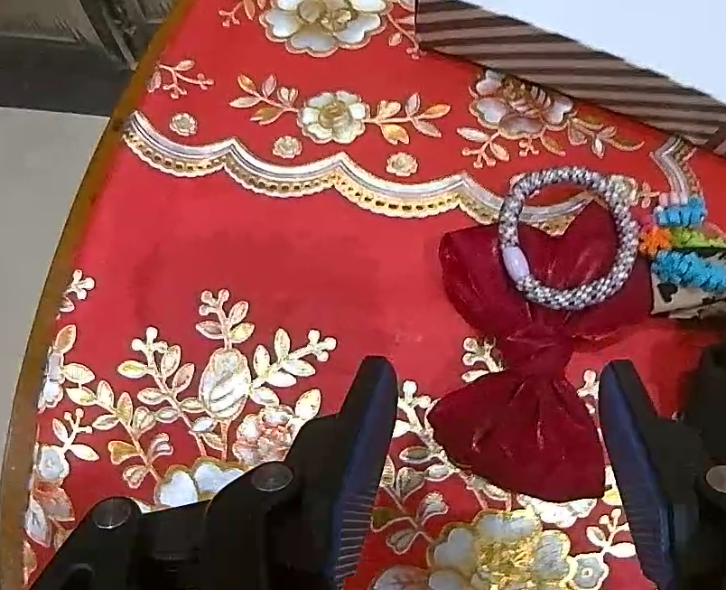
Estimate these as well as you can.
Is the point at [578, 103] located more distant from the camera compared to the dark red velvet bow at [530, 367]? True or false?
True.
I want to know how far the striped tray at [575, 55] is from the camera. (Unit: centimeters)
20.2
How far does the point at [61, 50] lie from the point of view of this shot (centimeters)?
124.8
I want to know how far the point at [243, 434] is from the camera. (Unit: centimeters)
19.9
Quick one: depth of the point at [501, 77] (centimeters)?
23.6
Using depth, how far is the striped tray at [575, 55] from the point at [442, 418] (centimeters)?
15.4
